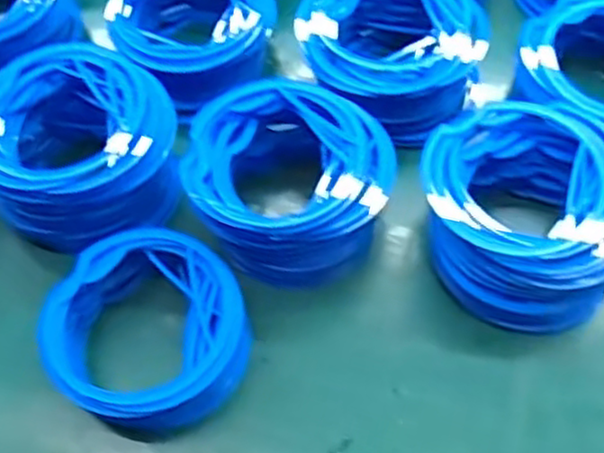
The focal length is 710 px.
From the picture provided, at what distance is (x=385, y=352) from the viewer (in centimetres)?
37.9

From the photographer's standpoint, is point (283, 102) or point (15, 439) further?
point (283, 102)

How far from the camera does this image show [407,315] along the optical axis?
1.272ft

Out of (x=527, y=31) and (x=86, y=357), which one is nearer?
(x=86, y=357)

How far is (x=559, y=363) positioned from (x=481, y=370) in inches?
1.57

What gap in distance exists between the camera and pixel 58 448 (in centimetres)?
35.2

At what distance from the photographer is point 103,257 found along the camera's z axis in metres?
0.38

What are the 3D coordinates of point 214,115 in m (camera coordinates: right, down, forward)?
(-0.048, -0.061, 0.395)

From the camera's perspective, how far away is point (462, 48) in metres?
0.42

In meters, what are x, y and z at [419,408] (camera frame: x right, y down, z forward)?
(0.060, 0.093, 0.360)

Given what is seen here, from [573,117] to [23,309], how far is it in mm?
319

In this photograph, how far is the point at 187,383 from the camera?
1.112 ft

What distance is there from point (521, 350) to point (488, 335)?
0.02 m

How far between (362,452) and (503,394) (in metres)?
0.08

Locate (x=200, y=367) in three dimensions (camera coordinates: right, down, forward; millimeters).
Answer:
(-49, 69, 342)

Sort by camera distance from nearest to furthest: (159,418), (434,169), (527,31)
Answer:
(159,418) < (434,169) < (527,31)

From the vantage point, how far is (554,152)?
1.308 ft

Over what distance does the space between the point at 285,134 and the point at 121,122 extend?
0.10 meters

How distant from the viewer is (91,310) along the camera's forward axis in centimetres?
38.2

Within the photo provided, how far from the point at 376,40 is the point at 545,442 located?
28.2cm

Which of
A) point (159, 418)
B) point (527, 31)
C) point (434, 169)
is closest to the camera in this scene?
point (159, 418)

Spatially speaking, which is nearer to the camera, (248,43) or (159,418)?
(159,418)

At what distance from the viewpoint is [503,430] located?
0.35 metres
